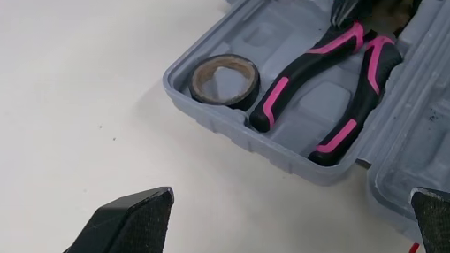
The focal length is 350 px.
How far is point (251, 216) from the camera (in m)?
0.18
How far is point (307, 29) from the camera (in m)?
0.24
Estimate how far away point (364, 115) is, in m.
0.19
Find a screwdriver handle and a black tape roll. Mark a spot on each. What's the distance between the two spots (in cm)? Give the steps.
Screwdriver handle: at (381, 57), depth ~ 21.1 cm
Black tape roll: at (204, 70), depth ~ 22.0 cm
Difference in the image plane ~ 10.9 cm
Depth difference = 22.0 - 21.1 = 0.9 cm
Total distance = sqrt(difference in the image plane**2 + depth difference**2) = sqrt(10.9**2 + 0.9**2) = 10.9 cm
